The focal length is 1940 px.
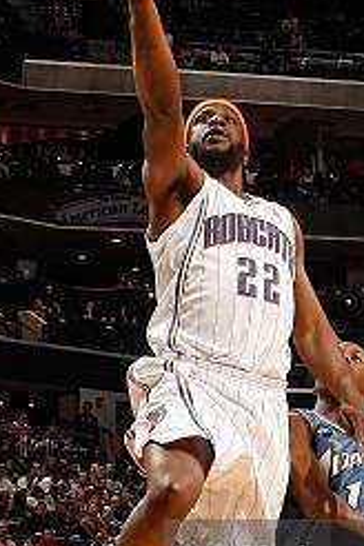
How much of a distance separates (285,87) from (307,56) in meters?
1.03

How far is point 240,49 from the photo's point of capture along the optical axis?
3630cm

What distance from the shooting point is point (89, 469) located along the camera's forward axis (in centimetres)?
2675

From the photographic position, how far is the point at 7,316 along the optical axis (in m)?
31.8

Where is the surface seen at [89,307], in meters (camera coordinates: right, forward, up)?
(-1.56, 32.95, -0.58)

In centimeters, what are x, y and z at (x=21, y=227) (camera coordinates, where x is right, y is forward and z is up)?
(-286, 3473, 80)

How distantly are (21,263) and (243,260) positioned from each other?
30.6 m

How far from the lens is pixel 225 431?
5.99 meters

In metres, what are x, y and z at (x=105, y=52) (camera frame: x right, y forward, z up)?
(-1.39, 35.75, 4.03)

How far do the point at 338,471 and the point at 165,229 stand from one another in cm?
144

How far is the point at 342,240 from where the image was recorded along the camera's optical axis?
36.2 metres

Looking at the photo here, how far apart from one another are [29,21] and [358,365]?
2963cm

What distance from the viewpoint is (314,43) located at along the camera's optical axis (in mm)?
37659

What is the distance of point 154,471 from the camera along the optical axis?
5.82m

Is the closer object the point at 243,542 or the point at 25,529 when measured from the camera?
the point at 243,542

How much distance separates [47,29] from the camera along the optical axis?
35751mm

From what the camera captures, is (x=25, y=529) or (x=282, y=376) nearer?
(x=282, y=376)

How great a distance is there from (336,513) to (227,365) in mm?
998

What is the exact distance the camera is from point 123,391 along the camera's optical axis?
3243 centimetres

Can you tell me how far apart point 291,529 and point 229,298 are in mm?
12211
